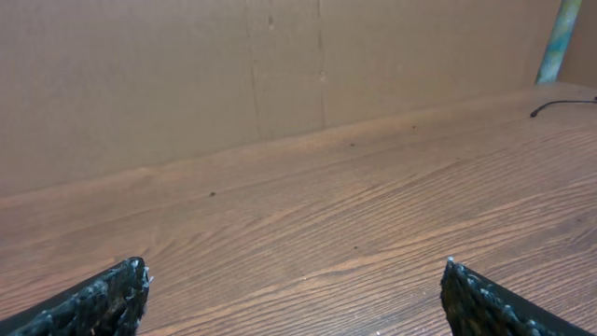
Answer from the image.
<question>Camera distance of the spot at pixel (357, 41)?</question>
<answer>0.632 meters</answer>
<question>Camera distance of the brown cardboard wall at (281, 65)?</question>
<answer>0.599 meters</answer>
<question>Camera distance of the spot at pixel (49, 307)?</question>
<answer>0.061 meters</answer>
